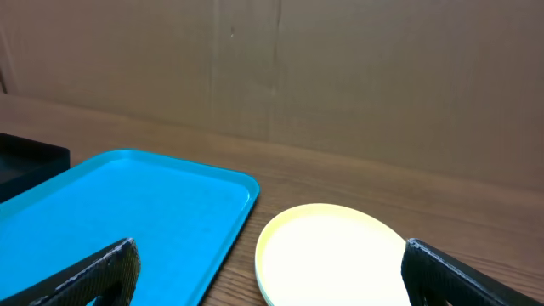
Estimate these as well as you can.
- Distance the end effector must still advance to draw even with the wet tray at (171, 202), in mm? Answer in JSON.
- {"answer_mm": 270}
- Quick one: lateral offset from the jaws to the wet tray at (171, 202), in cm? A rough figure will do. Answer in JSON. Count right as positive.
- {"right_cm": -15}
